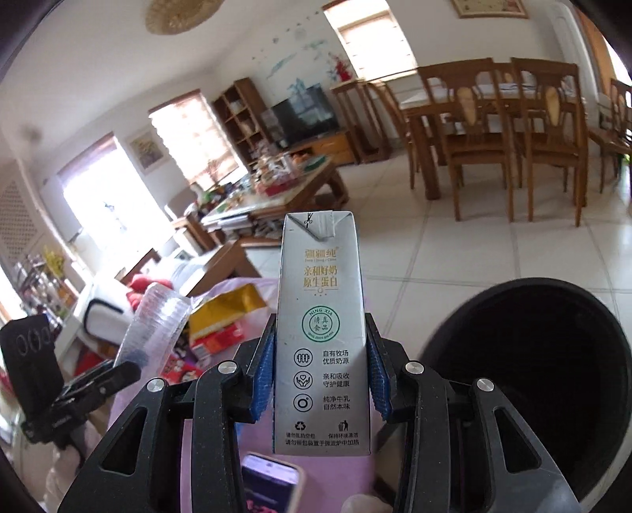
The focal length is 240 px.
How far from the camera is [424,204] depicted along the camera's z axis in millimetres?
1780

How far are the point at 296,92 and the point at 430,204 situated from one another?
2.93m

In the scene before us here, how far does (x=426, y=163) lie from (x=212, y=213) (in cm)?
221.6

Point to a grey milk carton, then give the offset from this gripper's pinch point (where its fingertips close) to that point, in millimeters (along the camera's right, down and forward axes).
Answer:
(321, 328), offset (1, -5, -12)

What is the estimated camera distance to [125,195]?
8.796ft

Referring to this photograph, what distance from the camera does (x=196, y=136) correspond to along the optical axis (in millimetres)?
3498

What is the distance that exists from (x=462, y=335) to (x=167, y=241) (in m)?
3.82

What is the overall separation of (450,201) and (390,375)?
1.95 m

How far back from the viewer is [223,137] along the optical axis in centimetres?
391.9

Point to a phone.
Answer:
(273,487)

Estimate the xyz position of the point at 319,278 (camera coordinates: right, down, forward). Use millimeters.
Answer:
(1, 8, 131)

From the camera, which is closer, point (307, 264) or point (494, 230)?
point (307, 264)

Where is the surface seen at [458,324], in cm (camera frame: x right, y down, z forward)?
(16.1, 6.9, 24.1)

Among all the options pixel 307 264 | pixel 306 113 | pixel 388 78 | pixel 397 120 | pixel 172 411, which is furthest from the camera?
pixel 306 113

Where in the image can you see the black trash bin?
(553, 379)

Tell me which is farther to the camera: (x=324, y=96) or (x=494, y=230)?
(x=324, y=96)

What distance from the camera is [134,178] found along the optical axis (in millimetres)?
2771

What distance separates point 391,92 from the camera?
1.80m

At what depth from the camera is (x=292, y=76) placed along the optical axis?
9.780ft

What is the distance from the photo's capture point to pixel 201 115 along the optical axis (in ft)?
11.51
